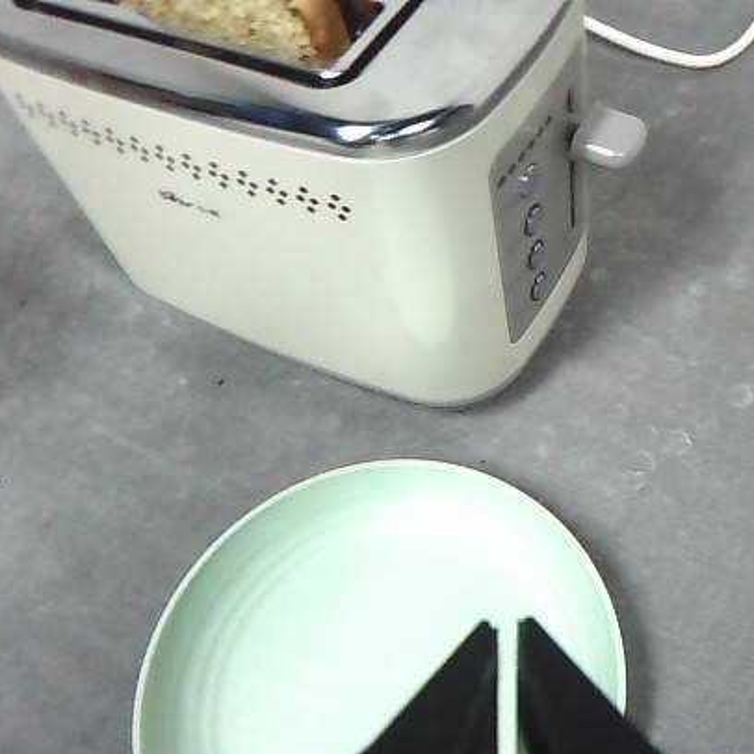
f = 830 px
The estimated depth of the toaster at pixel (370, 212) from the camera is 30.7 cm.
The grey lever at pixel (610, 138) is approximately 2.8 cm in width.
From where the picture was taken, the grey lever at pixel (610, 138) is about 35.1 cm away.
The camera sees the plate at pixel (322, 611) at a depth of 38.2 cm.
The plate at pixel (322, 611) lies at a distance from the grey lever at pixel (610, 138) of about 24.3 cm.
